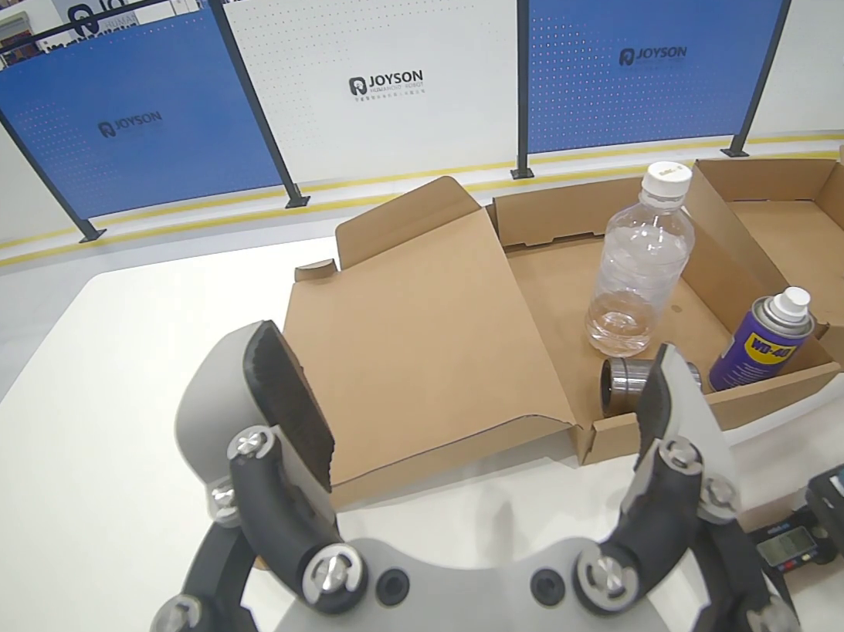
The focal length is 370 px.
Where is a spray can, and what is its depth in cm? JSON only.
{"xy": [777, 326], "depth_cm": 26.4}
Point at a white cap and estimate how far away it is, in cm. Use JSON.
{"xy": [667, 178], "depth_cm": 24.5}
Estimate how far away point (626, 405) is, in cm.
29.6
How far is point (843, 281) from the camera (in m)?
0.415
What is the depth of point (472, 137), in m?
2.178
